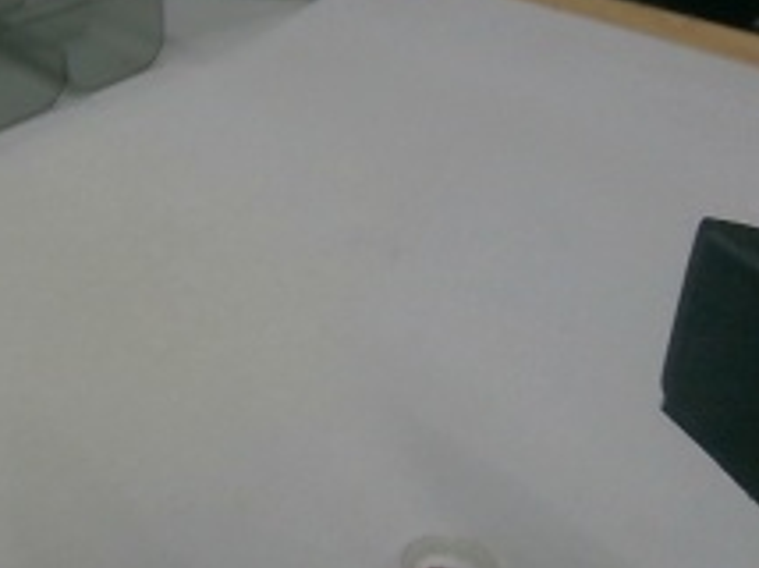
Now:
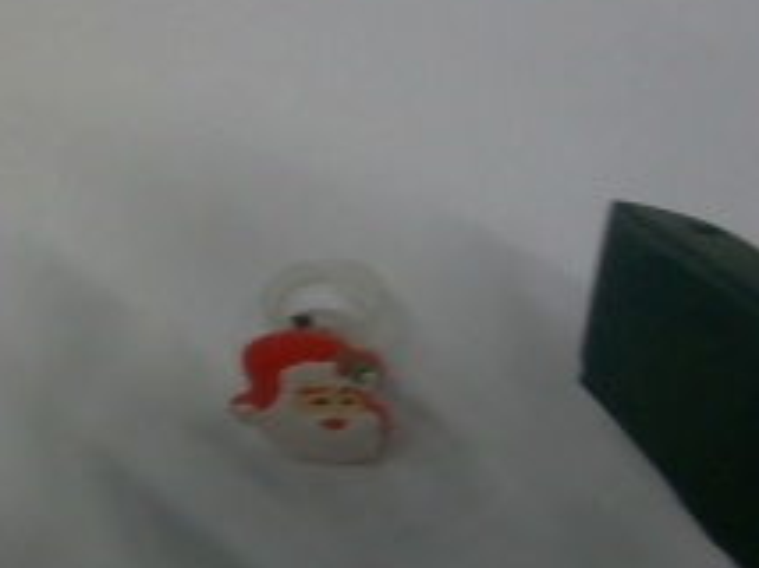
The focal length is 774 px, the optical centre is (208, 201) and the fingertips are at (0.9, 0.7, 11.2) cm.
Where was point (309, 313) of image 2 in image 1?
out of view
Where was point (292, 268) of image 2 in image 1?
[421, 538]
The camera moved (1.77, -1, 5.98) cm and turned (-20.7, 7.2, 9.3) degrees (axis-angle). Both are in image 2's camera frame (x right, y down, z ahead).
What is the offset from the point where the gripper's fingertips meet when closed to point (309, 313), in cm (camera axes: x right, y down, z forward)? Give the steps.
Match in image 1: out of view, so can't triangulate
Depth by eye ≈ 13.4 cm
Right of the camera = (x - centre x) · depth / focal length = (309 - 208) · 13.4 / 774 = 1.7 cm
Down from the camera = (y - centre y) · depth / focal length = (313 - 201) · 13.4 / 774 = 1.9 cm
Offset = (right, down, depth) - fingertips = (1.7, 1.9, 13.4) - (0.9, 0.7, 11.2) = (0.8, 1.2, 2.2) cm
Is that point where the fingertips would close? no
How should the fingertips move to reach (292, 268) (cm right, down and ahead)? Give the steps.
Match in image 1: (421, 538)
Lens distortion: small
Corrected for the turn = (421, 538) rotated by (20.7, -7.2, -9.3) degrees = (332, 209)
Disparity in y = 209 - 268 = -59 px
Pixels from centre = 209 - 201 = 8 px
Depth = (focal length · move down - pixels from centre · move ahead) / disparity = (774 · (-1) - 8 · 5.98) / (-59) = (-774 - 47.84) / (-59) = -821.84 / (-59) = 13.9 cm
Right of the camera = (x - centre x) · depth / focal length = (292 - 208) · 13.9 / 774 = 1.5 cm
Down from the camera = (y - centre y) · depth / focal length = (268 - 201) · 13.9 / 774 = 1.2 cm
Offset = (right, down, depth) - fingertips = (1.5, 1.2, 13.9) - (0.9, 0.7, 11.2) = (0.6, 0.5, 2.7) cm
Is that point where the fingertips would close? no
